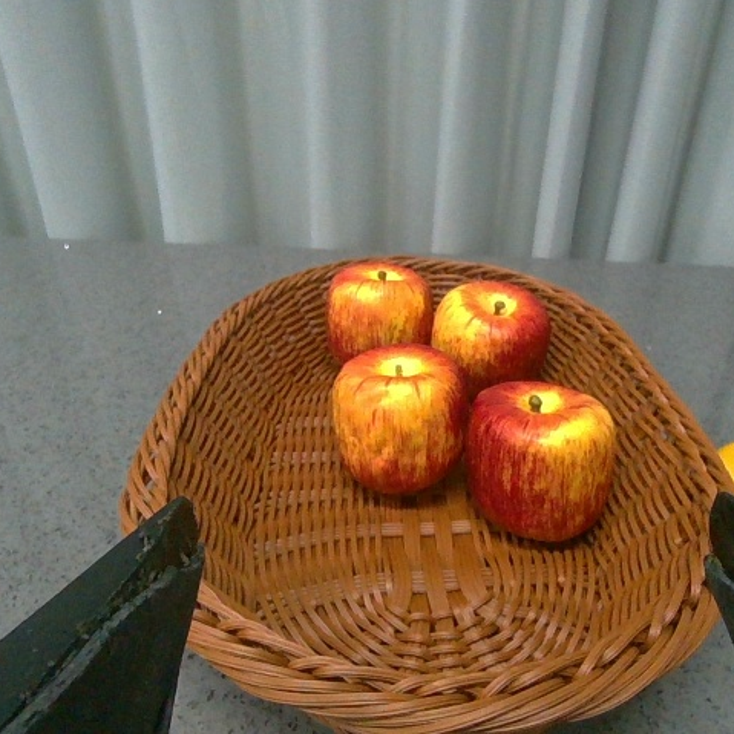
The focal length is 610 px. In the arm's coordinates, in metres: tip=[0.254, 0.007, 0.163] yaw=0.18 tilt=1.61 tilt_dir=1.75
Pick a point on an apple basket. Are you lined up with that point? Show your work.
Apple basket: at (206, 460)
Where the gripper would land if it went straight down: below the image
Gap right in the image ≈ -0.087 m
Gap up in the image ≈ 0.145 m
Image right, in the arm's axes = (cos(yaw), sin(yaw)) = (cos(0.18), sin(0.18)) = (0.984, 0.179)
Image up, in the arm's axes = (-sin(yaw), cos(yaw)) = (-0.179, 0.984)
Move = gap right × image right + gap up × image up = -0.087 × (0.984, 0.179) + 0.145 × (-0.179, 0.984) = (-0.112, 0.127) m
Goal = tip + move = (0.254, 0.007) + (-0.112, 0.127) = (0.142, 0.134) m
Length of the move = √((-0.112)² + 0.127²) = 0.169 m
Lined up (within 0.02 m)? 0.169 ≥ 0.02, so no
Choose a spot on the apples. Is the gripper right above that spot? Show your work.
Apples: at (396, 420)
Where the gripper would land if it went straight down: below the image
Gap right in the image ≈ -0.003 m
Gap up in the image ≈ 0.152 m
Image right, in the arm's axes = (cos(yaw), sin(yaw)) = (cos(0.18), sin(0.18)) = (0.984, 0.179)
Image up, in the arm's axes = (-sin(yaw), cos(yaw)) = (-0.179, 0.984)
Move = gap right × image right + gap up × image up = -0.003 × (0.984, 0.179) + 0.152 × (-0.179, 0.984) = (-0.030, 0.149) m
Goal = tip + move = (0.254, 0.007) + (-0.030, 0.149) = (0.224, 0.156) m
Length of the move = √((-0.030)² + 0.149²) = 0.152 m
Lined up (within 0.02 m)? 0.152 ≥ 0.02, so no
